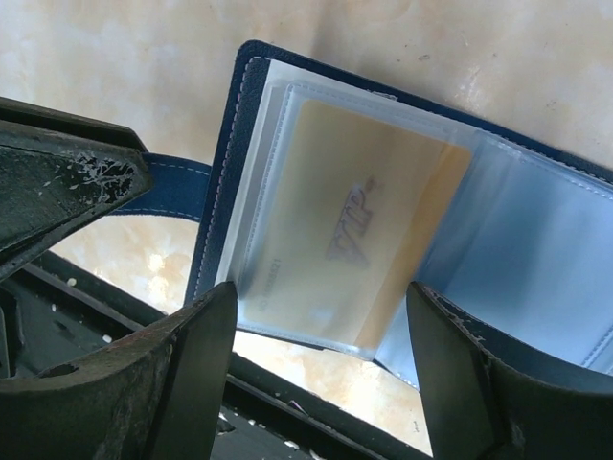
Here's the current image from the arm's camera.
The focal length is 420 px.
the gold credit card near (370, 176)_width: 5.2 cm
